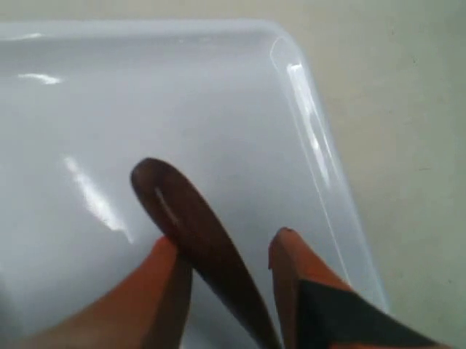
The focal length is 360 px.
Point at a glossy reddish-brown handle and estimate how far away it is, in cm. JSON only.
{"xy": [172, 201], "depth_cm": 9.3}
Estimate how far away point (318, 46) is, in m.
0.238
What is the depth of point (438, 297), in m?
0.280
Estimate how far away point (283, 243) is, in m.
0.105
